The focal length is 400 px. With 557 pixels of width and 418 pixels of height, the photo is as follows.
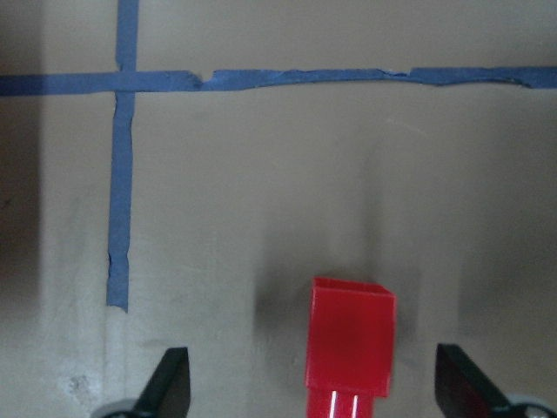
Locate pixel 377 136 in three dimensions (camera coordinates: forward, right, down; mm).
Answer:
(182, 44, -33)

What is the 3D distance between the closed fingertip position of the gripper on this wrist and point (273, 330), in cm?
2.6

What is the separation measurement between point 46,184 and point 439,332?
19.3 centimetres

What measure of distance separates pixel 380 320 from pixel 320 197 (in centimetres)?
6.0

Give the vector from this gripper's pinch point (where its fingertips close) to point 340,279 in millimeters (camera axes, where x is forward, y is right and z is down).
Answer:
(20, 15, -26)

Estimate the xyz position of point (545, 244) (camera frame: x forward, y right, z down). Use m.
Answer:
(0.176, 0.115, 0.015)

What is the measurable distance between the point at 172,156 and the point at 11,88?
3.42 inches

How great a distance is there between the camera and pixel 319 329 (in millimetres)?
148

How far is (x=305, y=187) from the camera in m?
0.183

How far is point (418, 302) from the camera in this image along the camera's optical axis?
0.178 metres

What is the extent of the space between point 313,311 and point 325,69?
0.354 feet

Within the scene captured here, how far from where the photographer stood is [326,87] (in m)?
0.185

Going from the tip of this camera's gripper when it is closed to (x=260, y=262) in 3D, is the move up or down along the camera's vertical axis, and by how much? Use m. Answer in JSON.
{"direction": "up", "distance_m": 0.033}

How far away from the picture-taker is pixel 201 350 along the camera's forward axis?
0.602 feet

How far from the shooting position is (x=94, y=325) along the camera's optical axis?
0.614ft

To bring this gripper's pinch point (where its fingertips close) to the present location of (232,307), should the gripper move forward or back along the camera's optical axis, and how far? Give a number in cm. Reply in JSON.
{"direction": "forward", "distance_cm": 2.3}

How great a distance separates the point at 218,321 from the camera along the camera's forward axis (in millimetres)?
183

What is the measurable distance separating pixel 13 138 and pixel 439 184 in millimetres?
200

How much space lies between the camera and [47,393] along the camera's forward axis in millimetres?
187

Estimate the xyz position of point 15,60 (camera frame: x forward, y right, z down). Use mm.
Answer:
(195, -128, -72)

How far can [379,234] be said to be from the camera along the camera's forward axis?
18.0 cm

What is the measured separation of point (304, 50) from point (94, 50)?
0.327 ft
